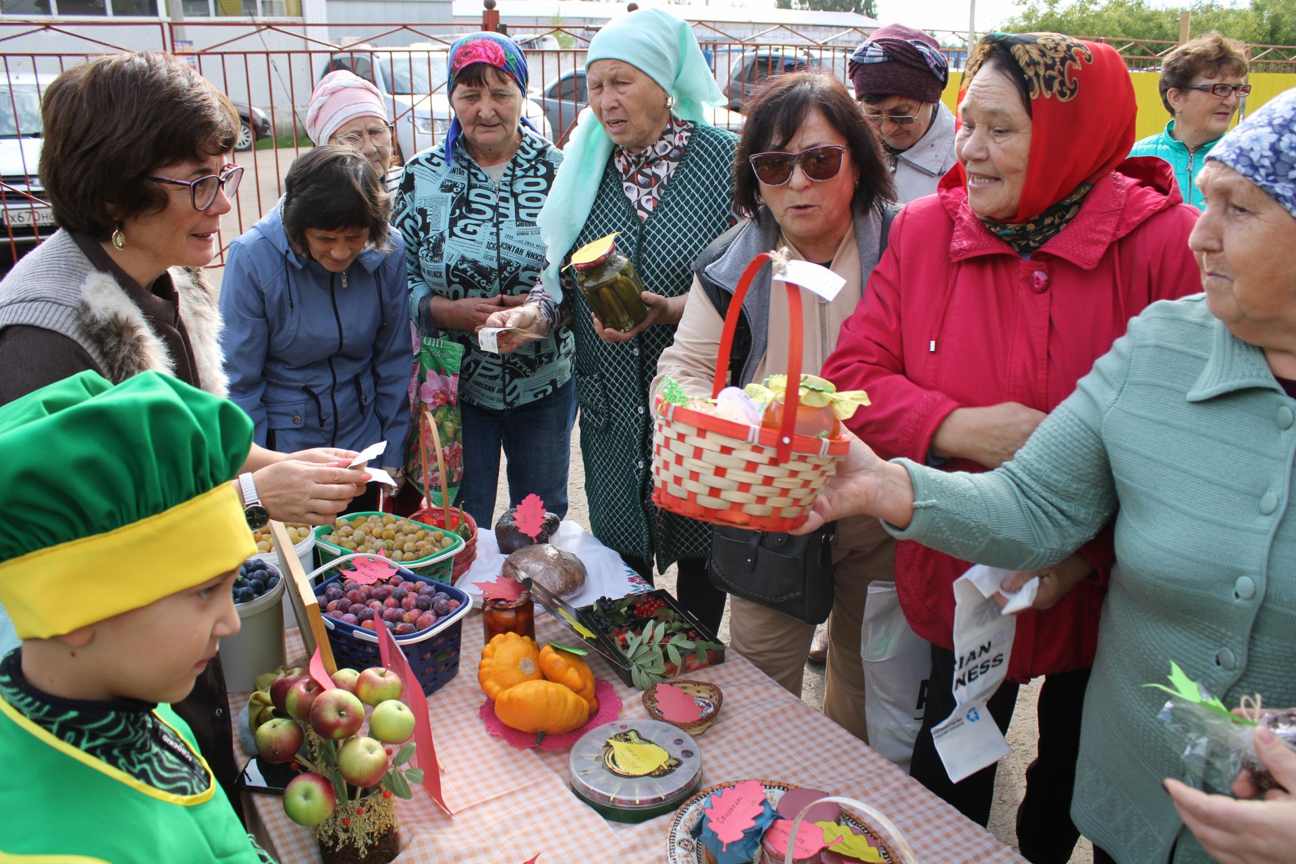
**Depth-wise, the wicker basket at column 740, row 452 or the white plastic shopping bag at column 892, row 675: which comes first?
(A) the white plastic shopping bag (B) the wicker basket**
(B) the wicker basket

**Depth-wise, the plastic bag with flowers at column 443, row 415 or the spot at column 787, row 567: which comes first?
(A) the plastic bag with flowers at column 443, row 415 (B) the spot at column 787, row 567**
(B) the spot at column 787, row 567

**Depth-wise, the spot at column 918, row 308 or the spot at column 32, row 574: which comes first?
(A) the spot at column 32, row 574 (B) the spot at column 918, row 308**
(A) the spot at column 32, row 574

**What's the straight distance from the plastic bag with flowers at column 443, row 415 over to the wicker basket at column 740, row 452?
(A) 0.74 metres (B) 1.19 metres**
(B) 1.19 metres

